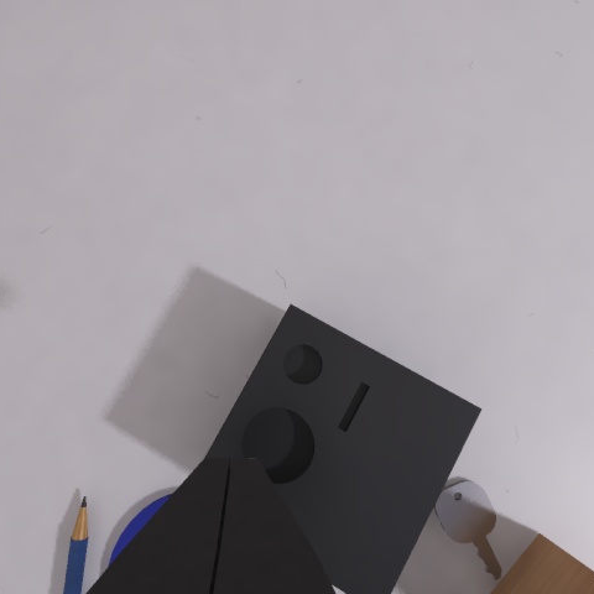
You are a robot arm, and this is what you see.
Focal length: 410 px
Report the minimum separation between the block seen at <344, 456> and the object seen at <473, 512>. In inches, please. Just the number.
0.7
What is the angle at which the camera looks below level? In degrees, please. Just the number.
82
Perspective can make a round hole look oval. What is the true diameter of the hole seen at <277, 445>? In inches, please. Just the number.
1.2
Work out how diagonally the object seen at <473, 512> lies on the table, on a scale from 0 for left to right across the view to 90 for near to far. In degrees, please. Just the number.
66
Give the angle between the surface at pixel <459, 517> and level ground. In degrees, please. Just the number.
0
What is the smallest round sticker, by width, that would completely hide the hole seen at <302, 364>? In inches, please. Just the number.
0.7
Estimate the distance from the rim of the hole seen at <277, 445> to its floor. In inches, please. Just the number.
0.3
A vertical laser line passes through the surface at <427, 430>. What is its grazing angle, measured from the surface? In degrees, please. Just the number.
90
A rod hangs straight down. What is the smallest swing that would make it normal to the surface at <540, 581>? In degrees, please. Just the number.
90
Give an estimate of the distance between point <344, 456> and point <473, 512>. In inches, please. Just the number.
3.4
